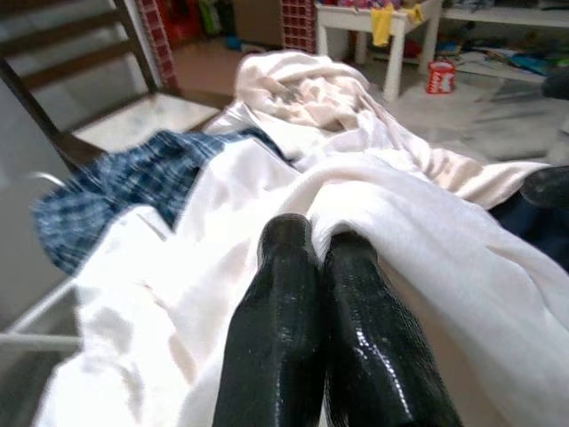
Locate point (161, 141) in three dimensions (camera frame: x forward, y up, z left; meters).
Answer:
(0.337, 0.068, 0.118)

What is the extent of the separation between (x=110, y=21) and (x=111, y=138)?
1.196ft

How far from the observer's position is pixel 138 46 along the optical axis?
3.491ft

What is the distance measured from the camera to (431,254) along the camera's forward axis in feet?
0.275

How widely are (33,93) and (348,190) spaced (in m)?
1.176

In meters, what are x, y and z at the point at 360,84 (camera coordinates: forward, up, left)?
(0.353, 0.127, -0.070)

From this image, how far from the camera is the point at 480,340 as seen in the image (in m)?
0.082

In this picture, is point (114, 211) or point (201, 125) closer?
point (114, 211)

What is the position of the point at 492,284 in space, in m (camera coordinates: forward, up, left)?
(0.086, -0.016, -0.048)

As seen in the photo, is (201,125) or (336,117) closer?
(336,117)

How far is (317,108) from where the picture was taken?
32.0 cm

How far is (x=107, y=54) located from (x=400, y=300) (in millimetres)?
1178

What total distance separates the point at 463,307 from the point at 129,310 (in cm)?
18.0

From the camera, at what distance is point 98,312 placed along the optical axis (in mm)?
216

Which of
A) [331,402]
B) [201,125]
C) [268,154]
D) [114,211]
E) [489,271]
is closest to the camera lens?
[331,402]

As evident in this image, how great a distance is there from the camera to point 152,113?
98.8cm

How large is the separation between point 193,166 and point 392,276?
256 mm

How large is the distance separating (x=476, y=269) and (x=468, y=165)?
0.307m

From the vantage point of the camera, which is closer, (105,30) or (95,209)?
(95,209)

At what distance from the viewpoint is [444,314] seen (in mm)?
82

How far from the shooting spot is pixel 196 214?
0.232 metres

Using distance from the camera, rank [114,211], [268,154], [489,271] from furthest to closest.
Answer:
[114,211] > [268,154] > [489,271]

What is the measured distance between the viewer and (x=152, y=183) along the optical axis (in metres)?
0.321
